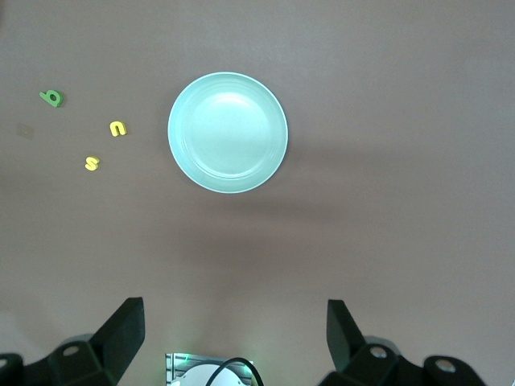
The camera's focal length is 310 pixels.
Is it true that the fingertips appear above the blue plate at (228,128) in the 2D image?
No
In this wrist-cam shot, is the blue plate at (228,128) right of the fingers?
No
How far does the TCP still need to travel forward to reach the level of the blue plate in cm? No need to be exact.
38cm
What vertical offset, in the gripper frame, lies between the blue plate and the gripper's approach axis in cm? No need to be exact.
Up by 13cm
